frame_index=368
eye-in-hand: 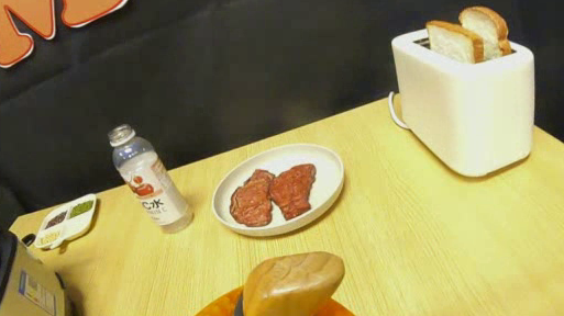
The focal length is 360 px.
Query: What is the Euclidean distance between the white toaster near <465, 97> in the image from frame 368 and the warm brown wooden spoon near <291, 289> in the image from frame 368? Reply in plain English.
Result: The white toaster near <465, 97> in the image from frame 368 and the warm brown wooden spoon near <291, 289> in the image from frame 368 are 12.8 in apart.
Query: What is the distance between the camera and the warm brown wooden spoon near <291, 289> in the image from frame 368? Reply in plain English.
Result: From the look of it, the warm brown wooden spoon near <291, 289> in the image from frame 368 is 4.2 in from the camera.
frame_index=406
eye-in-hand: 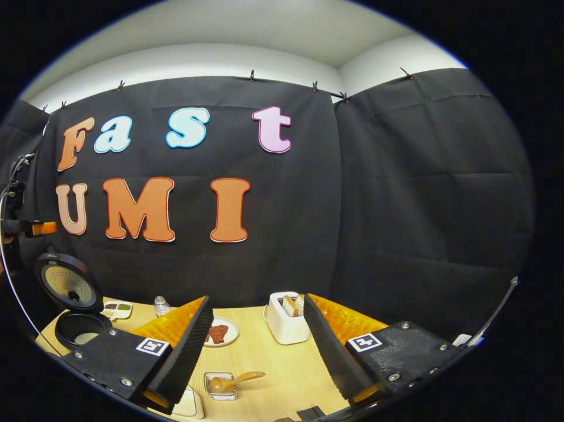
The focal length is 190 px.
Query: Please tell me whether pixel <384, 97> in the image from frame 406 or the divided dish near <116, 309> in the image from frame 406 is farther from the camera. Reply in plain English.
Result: Of pixel <384, 97> in the image from frame 406 and the divided dish near <116, 309> in the image from frame 406, the camera is farther from pixel <384, 97> in the image from frame 406.
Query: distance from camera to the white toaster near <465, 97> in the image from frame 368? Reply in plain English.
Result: From the lens, the white toaster near <465, 97> in the image from frame 368 is about 13.3 in away.
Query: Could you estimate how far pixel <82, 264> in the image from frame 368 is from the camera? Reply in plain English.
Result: The camera is separated from pixel <82, 264> in the image from frame 368 by 20.3 in.
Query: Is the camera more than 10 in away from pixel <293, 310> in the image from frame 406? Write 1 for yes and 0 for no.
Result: 1
